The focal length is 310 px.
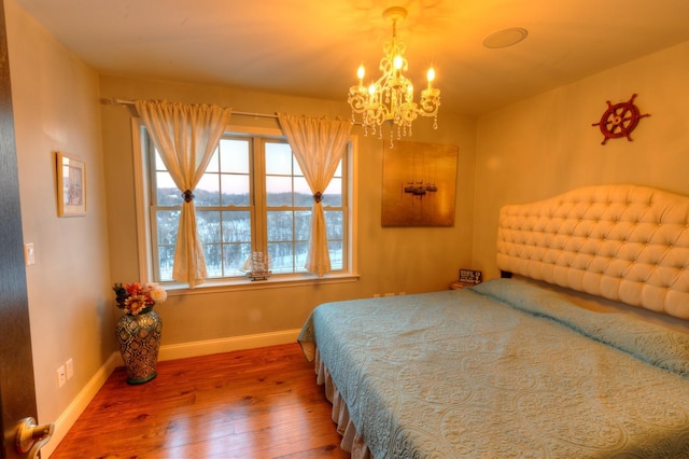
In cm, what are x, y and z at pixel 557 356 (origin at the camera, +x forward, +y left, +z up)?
(177, -121, -72)

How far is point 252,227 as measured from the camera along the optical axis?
306cm

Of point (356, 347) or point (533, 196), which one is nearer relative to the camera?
point (356, 347)

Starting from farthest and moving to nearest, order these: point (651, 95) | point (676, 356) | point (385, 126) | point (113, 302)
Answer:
point (385, 126), point (113, 302), point (651, 95), point (676, 356)

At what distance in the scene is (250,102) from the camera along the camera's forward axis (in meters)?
2.87

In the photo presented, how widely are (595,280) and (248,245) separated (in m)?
2.93

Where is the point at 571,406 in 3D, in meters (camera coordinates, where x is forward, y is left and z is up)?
(1.32, -0.96, -0.75)

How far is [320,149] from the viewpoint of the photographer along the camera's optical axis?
3020 mm

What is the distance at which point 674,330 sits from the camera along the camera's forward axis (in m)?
1.96

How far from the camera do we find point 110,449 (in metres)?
1.80

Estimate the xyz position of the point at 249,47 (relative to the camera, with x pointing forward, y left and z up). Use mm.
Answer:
(2088, 639, 1216)

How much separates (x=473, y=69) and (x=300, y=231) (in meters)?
2.08

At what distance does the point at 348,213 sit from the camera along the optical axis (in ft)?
10.9

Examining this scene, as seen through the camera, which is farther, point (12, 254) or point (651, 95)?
point (651, 95)

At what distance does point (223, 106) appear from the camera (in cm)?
280

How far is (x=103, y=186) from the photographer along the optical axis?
8.36 ft

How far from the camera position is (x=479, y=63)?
2277 millimetres

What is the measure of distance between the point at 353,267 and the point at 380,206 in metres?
0.71

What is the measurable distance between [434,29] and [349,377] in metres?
2.06

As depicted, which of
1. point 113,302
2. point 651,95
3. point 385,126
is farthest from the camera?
point 385,126

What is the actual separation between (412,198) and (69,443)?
3.28 meters

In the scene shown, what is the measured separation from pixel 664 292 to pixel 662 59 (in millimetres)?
1513

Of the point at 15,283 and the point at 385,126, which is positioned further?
the point at 385,126
